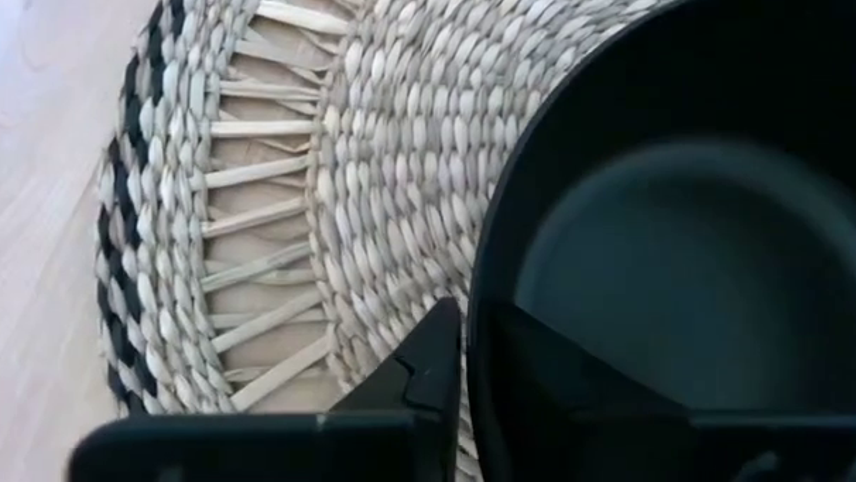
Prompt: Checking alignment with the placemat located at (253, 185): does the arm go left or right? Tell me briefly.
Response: Left, I think.

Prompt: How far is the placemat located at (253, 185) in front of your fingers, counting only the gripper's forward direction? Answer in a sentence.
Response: That'd be 4.7 centimetres.

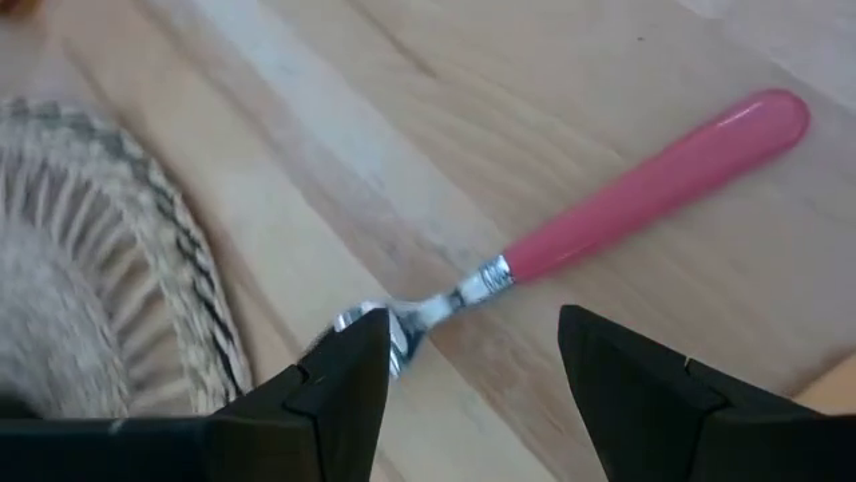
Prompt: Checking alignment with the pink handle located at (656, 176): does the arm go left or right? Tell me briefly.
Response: Right, I think.

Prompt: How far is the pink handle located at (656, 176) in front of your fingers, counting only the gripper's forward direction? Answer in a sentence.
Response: That'd be 3.3 centimetres.

